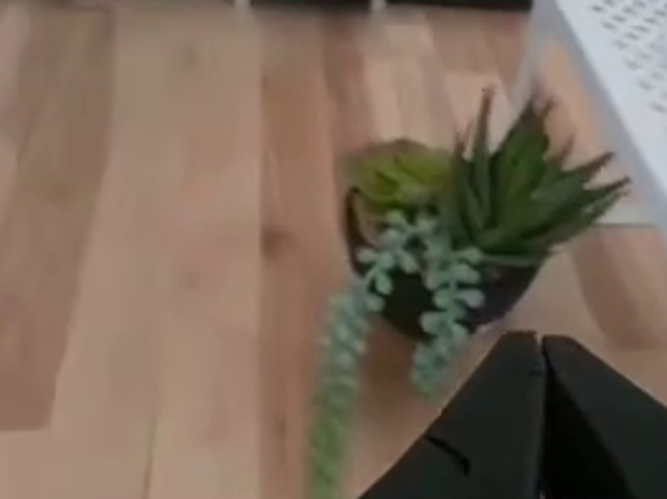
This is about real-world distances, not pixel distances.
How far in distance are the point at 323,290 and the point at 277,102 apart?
174mm

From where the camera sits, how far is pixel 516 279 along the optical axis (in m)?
0.373

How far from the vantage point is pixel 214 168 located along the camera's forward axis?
503 millimetres

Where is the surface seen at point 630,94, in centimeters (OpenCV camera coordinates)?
(11.6, -6.1, 30.9)

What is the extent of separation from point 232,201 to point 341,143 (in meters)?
0.088

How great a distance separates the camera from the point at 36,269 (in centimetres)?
43.7

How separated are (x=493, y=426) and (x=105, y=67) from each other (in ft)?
1.777

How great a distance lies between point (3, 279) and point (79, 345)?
0.059 metres

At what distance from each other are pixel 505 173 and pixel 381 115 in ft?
0.709

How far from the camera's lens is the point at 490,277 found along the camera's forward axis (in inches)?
14.29

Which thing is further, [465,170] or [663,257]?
[663,257]

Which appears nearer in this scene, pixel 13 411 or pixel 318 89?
pixel 13 411

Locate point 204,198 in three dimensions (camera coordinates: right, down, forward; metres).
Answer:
(-0.070, -0.029, 0.483)

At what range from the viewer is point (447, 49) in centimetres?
62.9

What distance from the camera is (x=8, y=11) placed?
2.022ft

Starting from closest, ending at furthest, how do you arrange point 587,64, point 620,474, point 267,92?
1. point 620,474
2. point 587,64
3. point 267,92

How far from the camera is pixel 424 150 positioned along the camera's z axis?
1.316ft

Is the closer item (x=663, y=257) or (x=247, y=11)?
(x=663, y=257)

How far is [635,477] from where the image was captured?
0.065 meters

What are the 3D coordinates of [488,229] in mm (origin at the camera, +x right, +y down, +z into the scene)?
(68, -9, 357)

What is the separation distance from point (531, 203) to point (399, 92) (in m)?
0.255

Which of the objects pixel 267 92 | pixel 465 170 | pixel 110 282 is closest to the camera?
pixel 465 170

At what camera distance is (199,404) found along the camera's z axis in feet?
1.253
